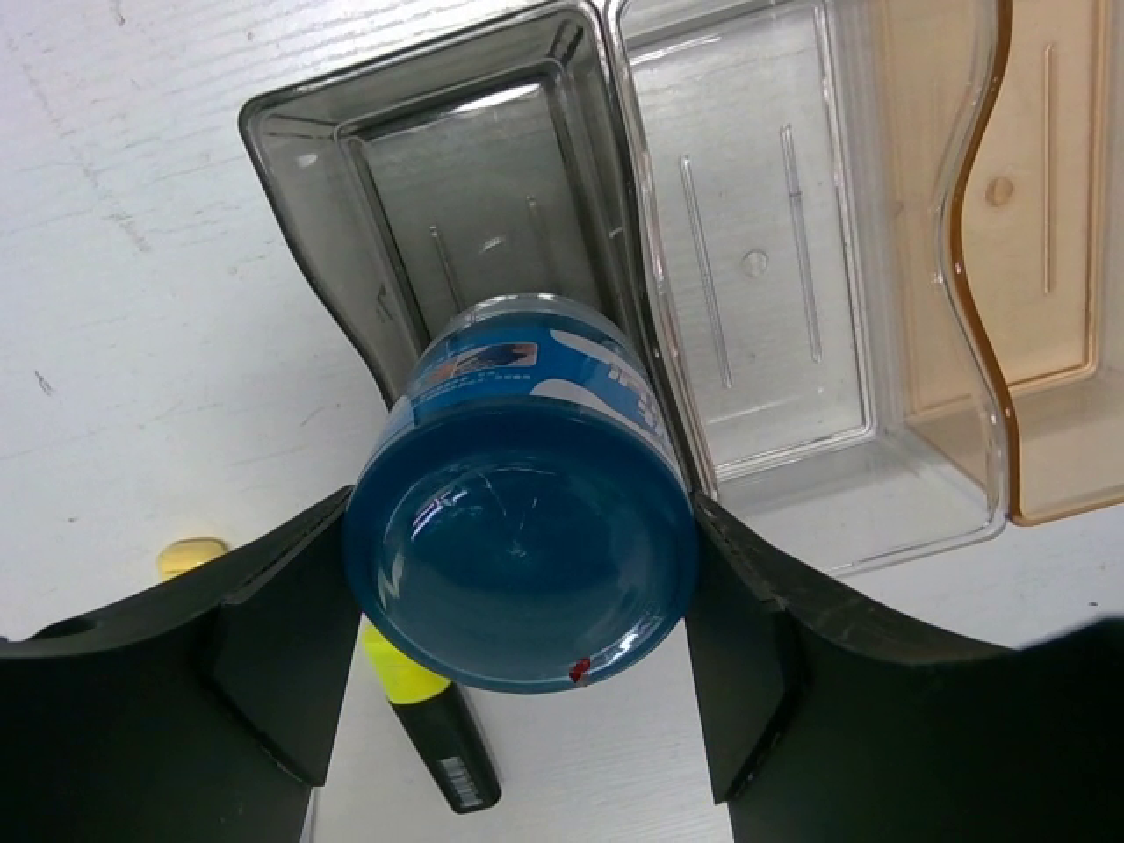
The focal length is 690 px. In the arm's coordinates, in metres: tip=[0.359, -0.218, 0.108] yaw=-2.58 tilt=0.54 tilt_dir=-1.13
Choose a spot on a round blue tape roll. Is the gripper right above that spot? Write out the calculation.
Round blue tape roll: at (518, 529)
Spot straight below the gripper: (524, 505)
Error right in the picture ≈ -0.001 m
Error up in the picture ≈ 0.009 m (measured parallel to the ground, though from here the point appears below the landing spot)
Picture right, in the arm's axes = (cos(yaw), sin(yaw)) = (cos(-2.58), sin(-2.58)) = (-0.846, -0.533)
Picture up, in the arm's axes = (-sin(yaw), cos(yaw)) = (0.533, -0.846)
Move = error right * picture right + error up * picture up = -0.001 * (-0.846, -0.533) + 0.009 * (0.533, -0.846) = (0.006, -0.007) m
Target = tip + move = (0.359, -0.218) + (0.006, -0.007) = (0.365, -0.225) m
Length of the move = sqrt(0.006^2 + (-0.007)^2) = 0.009 m
Lined up (within 0.02 m)? 0.009 < 0.02, so yes
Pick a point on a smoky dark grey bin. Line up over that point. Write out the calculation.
Smoky dark grey bin: at (439, 192)
Spot straight below the gripper: (524, 505)
Error right in the picture ≈ -0.023 m
Error up in the picture ≈ 0.062 m
Picture right, in the arm's axes = (cos(yaw), sin(yaw)) = (cos(-2.58), sin(-2.58)) = (-0.846, -0.533)
Picture up, in the arm's axes = (-sin(yaw), cos(yaw)) = (0.533, -0.846)
Move = error right * picture right + error up * picture up = -0.023 * (-0.846, -0.533) + 0.062 * (0.533, -0.846) = (0.053, -0.040) m
Target = tip + move = (0.359, -0.218) + (0.053, -0.040) = (0.412, -0.258) m
Length of the move = sqrt(0.053^2 + (-0.040)^2) = 0.066 m
Lined up already (within 0.02 m)? 0.066 >= 0.02, so no
